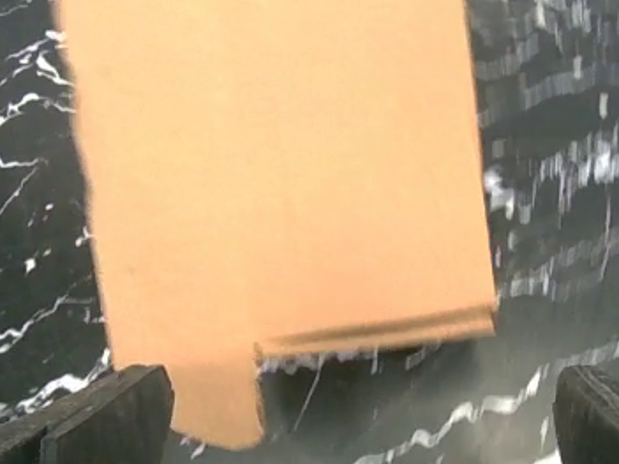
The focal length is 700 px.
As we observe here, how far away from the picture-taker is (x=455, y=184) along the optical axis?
0.824 ft

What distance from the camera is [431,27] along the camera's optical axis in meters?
0.257

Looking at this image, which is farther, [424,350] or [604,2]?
[604,2]

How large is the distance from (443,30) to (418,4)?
0.013 meters

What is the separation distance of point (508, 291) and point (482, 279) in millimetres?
89

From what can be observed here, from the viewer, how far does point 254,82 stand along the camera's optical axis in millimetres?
243

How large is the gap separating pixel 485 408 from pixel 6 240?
0.272 metres

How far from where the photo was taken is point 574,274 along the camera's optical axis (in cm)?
32.6

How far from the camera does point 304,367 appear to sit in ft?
1.101

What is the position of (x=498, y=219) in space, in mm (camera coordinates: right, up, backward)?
(96, 6, -346)

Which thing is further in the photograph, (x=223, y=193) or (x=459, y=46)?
(x=459, y=46)

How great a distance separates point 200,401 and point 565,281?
0.187 meters

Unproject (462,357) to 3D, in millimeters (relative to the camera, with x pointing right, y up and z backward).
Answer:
(73, -60, -321)

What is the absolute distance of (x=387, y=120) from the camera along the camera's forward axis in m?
0.249

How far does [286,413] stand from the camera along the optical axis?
12.92 inches

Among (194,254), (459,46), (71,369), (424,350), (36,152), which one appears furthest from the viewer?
(36,152)

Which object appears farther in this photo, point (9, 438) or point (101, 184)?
point (101, 184)

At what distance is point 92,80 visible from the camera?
0.798 ft

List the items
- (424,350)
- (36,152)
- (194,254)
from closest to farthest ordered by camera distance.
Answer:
(194,254)
(424,350)
(36,152)

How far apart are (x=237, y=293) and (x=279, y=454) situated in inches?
4.63

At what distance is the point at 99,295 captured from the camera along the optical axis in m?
0.374

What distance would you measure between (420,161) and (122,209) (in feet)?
0.339

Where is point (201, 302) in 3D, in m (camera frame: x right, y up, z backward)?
(-0.036, -0.024, -0.238)
